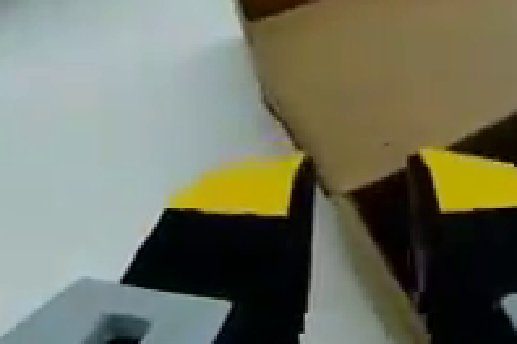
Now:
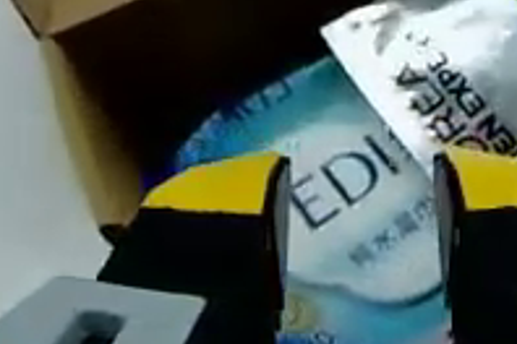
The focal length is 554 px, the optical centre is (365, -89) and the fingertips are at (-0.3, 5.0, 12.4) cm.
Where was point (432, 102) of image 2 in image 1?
out of view
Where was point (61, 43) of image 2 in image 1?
[351, 198]
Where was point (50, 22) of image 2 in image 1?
[337, 178]
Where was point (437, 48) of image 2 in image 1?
out of view
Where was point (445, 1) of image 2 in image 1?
out of view
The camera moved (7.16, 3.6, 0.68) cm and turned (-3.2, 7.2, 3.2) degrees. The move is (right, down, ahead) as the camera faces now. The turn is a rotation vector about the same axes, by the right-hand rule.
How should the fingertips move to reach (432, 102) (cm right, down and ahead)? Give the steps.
Match in image 1: out of view, so can't triangulate
Depth by eye ≈ 17.5 cm
Right of the camera ≈ 2.2 cm
Down from the camera ≈ 6.3 cm
Offset = (right, down, depth) - fingertips = (2.2, 6.3, 17.5) - (-0.3, 5.0, 12.4) = (2.5, 1.3, 5.1) cm
Would the fingertips close on that exact spot? no
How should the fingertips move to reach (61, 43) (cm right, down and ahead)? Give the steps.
Match in image 1: (351, 198)
Lens distortion: too large to triangulate
Depth by eye ≈ 14.1 cm
Right of the camera ≈ -8.9 cm
Down from the camera ≈ 3.8 cm
Offset = (right, down, depth) - fingertips = (-8.9, 3.8, 14.1) - (-0.3, 5.0, 12.4) = (-8.6, -1.2, 1.7) cm
Would the fingertips close on that exact spot? no
